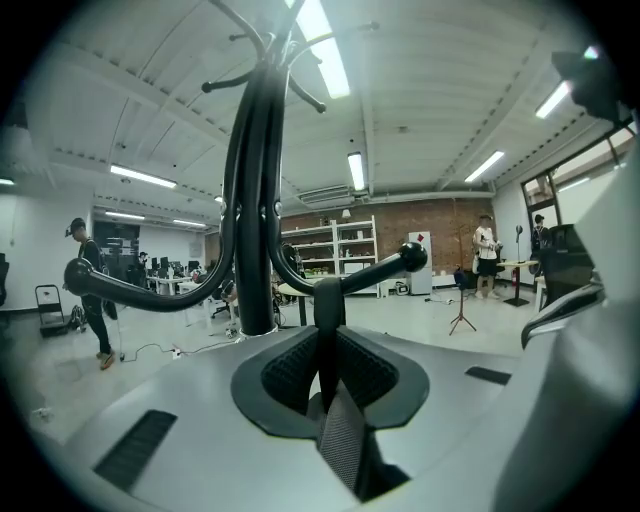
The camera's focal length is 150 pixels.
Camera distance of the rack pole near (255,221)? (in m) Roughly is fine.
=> 0.11 meters.
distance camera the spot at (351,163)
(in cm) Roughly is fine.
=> 211 centimeters.
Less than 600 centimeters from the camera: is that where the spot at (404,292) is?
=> Yep.
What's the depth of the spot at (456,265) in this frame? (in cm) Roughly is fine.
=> 334 centimeters.
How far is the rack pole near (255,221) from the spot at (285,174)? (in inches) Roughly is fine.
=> 134 inches.
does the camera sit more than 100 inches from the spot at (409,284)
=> Yep.
